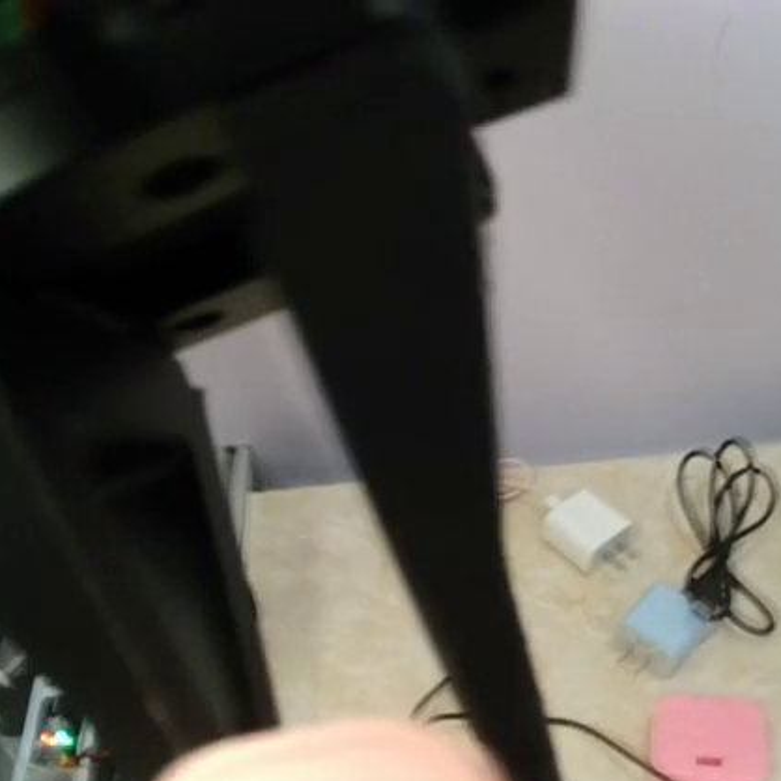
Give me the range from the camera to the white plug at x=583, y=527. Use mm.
610 millimeters

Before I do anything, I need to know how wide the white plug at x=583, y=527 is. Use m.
0.059 meters

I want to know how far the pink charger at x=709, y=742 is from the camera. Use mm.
500 millimeters

